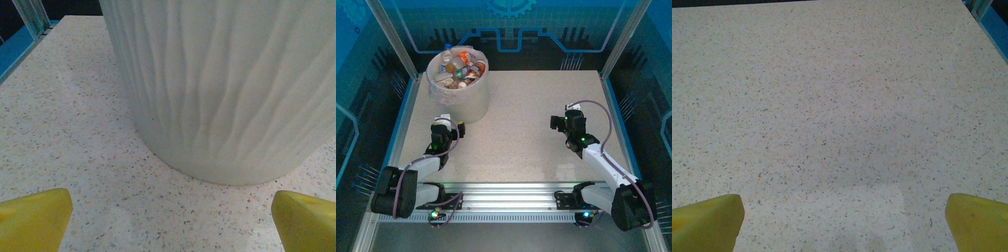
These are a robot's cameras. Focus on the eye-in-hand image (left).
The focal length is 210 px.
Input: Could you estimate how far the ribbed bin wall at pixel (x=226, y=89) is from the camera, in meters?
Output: 0.097
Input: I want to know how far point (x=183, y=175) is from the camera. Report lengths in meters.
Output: 0.200
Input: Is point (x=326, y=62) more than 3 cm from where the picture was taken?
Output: yes
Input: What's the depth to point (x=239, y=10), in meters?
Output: 0.069
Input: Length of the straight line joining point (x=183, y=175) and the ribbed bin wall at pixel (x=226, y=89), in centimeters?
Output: 12.3
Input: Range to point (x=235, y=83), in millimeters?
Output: 93
